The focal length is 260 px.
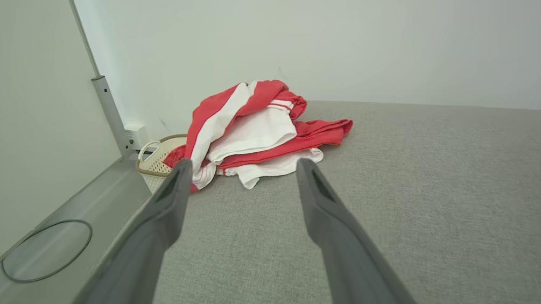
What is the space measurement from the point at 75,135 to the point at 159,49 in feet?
1.201

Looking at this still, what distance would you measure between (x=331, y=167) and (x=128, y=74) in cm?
79.8

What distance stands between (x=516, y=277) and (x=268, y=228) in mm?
190

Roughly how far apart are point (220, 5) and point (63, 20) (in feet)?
1.489

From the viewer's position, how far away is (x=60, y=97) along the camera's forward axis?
670 mm

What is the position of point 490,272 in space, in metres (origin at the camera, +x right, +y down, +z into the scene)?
(0.162, 0.089, 0.211)

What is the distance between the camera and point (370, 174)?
0.305 meters

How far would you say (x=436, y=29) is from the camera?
0.564 m

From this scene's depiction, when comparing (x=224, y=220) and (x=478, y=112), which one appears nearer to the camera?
(x=224, y=220)

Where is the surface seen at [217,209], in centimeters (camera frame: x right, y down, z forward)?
(-6.0, 6.3, 29.1)

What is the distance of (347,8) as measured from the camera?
586mm

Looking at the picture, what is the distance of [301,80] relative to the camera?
68.9cm

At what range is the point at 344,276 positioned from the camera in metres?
0.072

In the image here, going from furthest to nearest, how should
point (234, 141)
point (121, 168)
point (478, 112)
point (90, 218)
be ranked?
point (121, 168), point (90, 218), point (478, 112), point (234, 141)

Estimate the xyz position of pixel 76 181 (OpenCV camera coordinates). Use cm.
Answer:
(-59.8, 9.3, 74.8)

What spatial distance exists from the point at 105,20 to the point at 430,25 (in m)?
0.884

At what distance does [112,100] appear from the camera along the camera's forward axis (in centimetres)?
81.8

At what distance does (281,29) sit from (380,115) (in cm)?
35.2

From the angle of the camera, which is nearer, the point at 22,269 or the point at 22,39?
the point at 22,39

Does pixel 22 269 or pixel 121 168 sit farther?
pixel 121 168

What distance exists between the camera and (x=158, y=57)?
2.526 ft

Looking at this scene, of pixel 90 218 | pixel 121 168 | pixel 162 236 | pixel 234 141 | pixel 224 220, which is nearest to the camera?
pixel 162 236

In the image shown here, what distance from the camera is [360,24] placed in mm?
594
